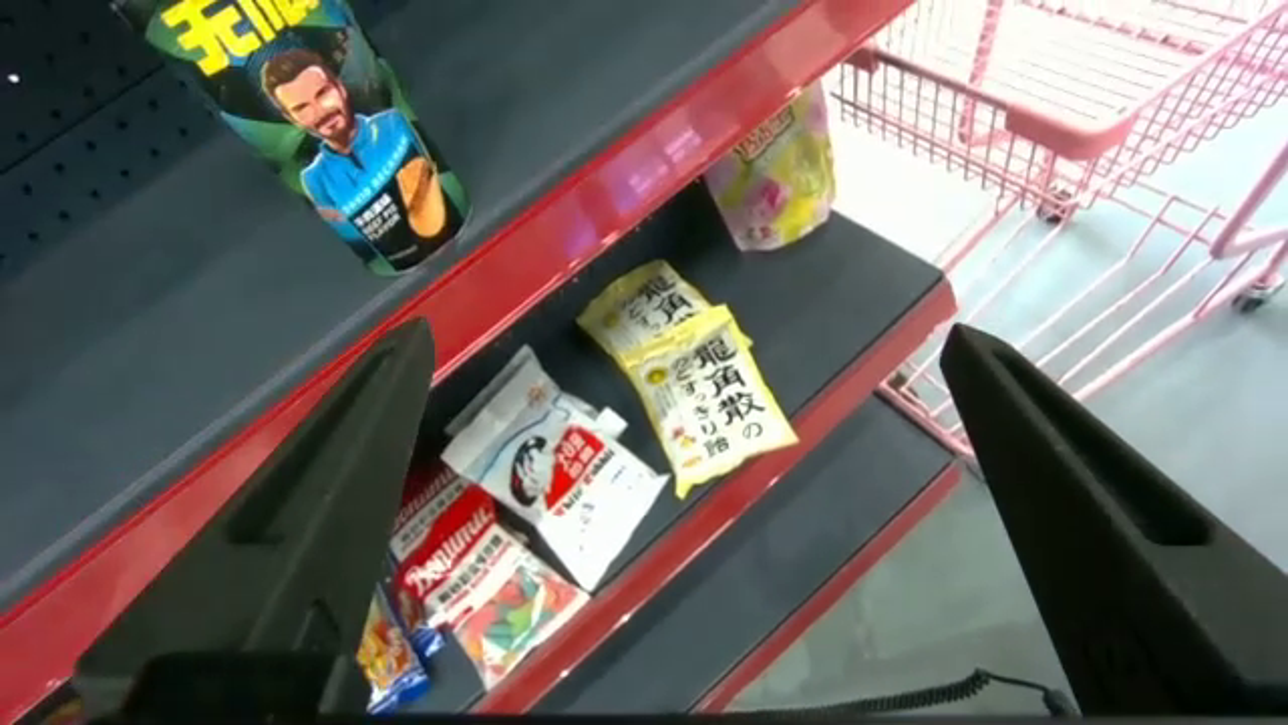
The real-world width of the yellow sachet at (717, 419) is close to 124 mm.
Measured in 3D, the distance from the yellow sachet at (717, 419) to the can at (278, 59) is 507 mm.
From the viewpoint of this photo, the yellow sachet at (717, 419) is 677 mm away.
